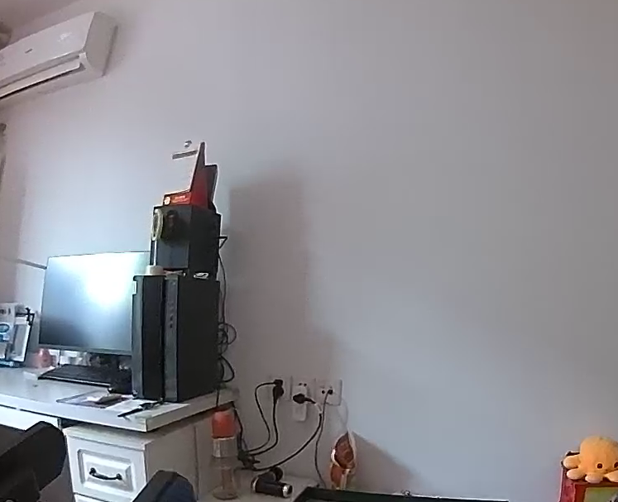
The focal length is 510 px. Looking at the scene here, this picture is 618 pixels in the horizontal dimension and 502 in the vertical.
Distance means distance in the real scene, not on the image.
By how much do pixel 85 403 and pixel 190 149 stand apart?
32.77 inches

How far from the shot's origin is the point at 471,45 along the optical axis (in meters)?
1.64

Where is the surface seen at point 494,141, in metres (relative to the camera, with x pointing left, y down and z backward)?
(-0.586, -0.370, -1.563)

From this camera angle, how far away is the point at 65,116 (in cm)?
215.9

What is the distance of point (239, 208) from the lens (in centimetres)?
178.1

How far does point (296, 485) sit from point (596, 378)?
3.278 ft

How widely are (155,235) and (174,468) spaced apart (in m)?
0.68

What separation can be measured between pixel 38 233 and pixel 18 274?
21.8 centimetres

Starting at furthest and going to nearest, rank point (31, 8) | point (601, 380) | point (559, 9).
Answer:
point (31, 8) → point (559, 9) → point (601, 380)

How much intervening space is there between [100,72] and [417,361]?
1.85 meters

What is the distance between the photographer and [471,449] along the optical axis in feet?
4.69

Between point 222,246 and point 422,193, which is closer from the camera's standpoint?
point 422,193

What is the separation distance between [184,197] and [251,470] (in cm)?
90.1

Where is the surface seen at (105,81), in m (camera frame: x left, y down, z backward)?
(0.942, -0.786, -2.112)

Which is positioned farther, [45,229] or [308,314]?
[45,229]

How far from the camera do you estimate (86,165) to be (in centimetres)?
205.4

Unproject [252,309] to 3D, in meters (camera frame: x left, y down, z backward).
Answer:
(0.191, 0.193, -1.706)

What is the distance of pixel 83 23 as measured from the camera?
2004 millimetres

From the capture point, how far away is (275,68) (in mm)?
1845

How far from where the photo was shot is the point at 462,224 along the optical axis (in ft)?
5.08

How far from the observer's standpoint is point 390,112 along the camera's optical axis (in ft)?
5.52

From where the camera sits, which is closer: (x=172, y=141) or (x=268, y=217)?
(x=268, y=217)

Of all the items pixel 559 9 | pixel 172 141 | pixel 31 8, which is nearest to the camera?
pixel 559 9
